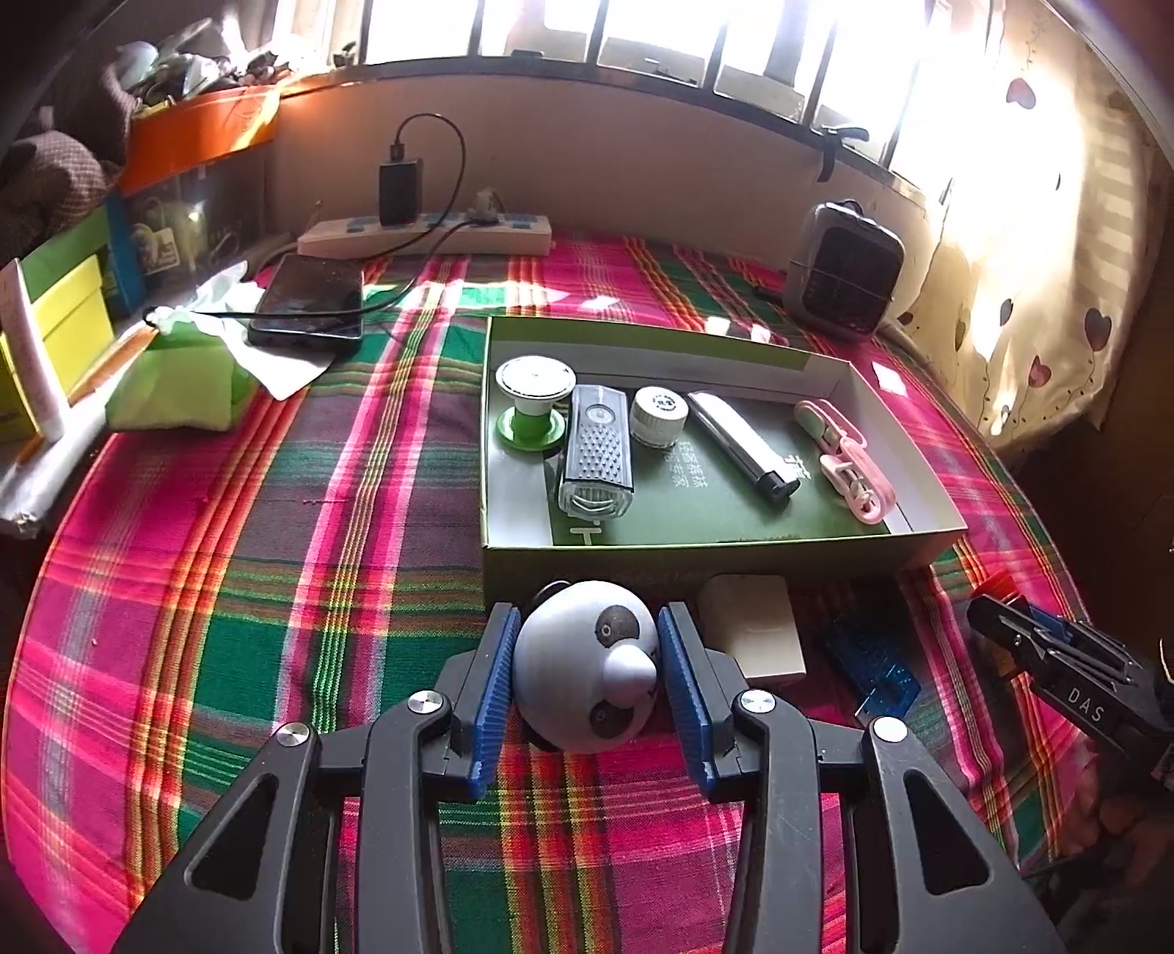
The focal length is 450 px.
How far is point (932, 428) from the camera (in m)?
0.324
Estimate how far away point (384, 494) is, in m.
0.177
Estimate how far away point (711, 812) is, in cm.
11.5
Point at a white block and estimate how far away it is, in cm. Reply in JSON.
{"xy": [756, 624], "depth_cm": 14.4}
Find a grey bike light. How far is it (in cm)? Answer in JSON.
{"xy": [599, 452], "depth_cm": 17.7}
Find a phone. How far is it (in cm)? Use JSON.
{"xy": [309, 309], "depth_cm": 23.4}
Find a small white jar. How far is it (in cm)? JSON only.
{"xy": [659, 415], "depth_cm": 20.8}
